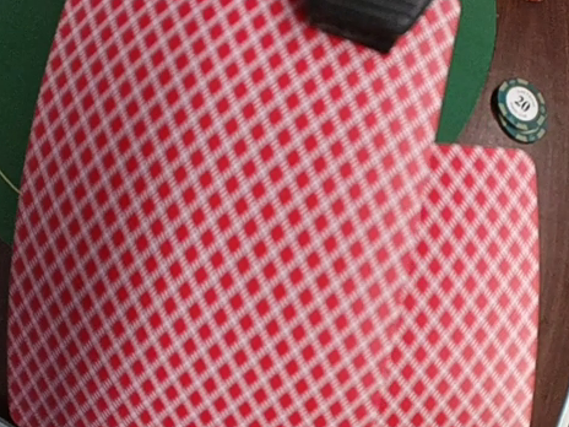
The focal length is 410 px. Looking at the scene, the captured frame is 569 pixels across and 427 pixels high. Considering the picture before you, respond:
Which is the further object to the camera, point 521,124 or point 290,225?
point 521,124

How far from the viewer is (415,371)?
0.189ft

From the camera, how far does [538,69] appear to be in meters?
0.26

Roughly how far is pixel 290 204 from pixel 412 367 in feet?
0.10

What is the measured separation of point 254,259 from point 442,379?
3.4 centimetres

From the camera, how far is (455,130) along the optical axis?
25.0 cm

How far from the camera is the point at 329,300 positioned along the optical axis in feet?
0.17

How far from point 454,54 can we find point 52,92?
269mm

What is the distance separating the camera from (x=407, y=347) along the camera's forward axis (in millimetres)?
58

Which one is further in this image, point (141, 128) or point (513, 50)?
point (513, 50)

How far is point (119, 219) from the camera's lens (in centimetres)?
5.5

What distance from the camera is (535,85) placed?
10.04 inches

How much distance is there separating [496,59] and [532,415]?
0.26 meters

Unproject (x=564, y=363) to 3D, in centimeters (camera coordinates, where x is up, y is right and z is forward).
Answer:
(-10.3, 19.2, 22.5)

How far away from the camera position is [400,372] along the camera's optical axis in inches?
2.27

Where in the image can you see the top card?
(217, 178)

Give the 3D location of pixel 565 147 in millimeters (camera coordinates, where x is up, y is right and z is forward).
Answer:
(51, 201, 247)
